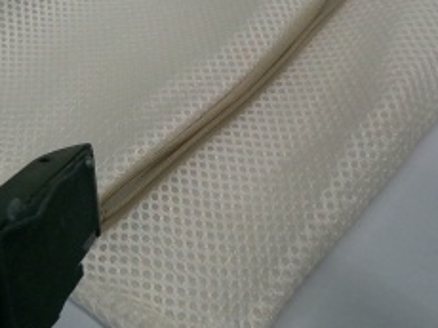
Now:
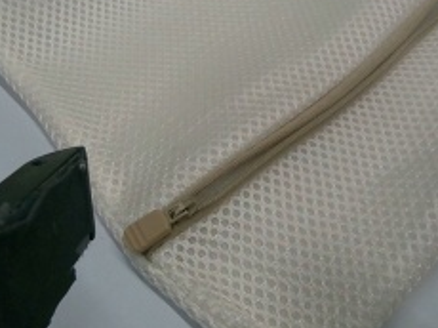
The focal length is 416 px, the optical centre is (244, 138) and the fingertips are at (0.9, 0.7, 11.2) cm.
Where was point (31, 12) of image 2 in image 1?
out of view
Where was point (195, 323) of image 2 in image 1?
[107, 325]
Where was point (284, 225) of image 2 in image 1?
[192, 222]
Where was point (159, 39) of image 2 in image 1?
[71, 56]
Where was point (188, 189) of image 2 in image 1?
[100, 197]
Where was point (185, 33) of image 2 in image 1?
[97, 47]
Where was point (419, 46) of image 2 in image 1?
[320, 34]
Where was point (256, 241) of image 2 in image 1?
[165, 240]
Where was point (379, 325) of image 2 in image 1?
[281, 305]
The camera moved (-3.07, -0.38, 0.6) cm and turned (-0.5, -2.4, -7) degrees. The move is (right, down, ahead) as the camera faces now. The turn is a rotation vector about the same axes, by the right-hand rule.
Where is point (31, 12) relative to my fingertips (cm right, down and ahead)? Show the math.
Match in image 1: out of view, so can't triangulate
Depth ≈ 20.9 cm
Right of the camera = (x - centre x) × depth / focal length = (31 - 244) × 20.9 / 416 = -10.7 cm
Down from the camera = (y - centre y) × depth / focal length = (12 - 138) × 20.9 / 416 = -6.3 cm
Offset = (right, down, depth) - fingertips = (-10.7, -6.3, 20.9) - (0.9, 0.7, 11.2) = (-11.6, -7.0, 9.7) cm
Between the fingers? no
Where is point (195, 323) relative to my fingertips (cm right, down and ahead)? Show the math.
Match in image 1: (107, 325)
Lens distortion: small
Corrected for the turn = (107, 325) rotated by (0.5, 2.4, 7) degrees = (105, 301)
Disparity in x = 105 - 195 = -90 px
Pixels from centre = 105 - 244 = -139 px
Depth = (focal length × move right - pixels from centre × move ahead) / disparity = (416 × (-3.07) - (-139) × 0.6) / (-90) = (-1277.12 - (-83.4)) / (-90) = -1193.72 / (-90) = 13.3 cm
Right of the camera = (x - centre x) × depth / focal length = (195 - 244) × 13.3 / 416 = -1.6 cm
Down from the camera = (y - centre y) × depth / focal length = (323 - 138) × 13.3 / 416 = 5.9 cm
Offset = (right, down, depth) - fingertips = (-1.6, 5.9, 13.3) - (0.9, 0.7, 11.2) = (-2.5, 5.2, 2.1) cm
Between the fingers? no
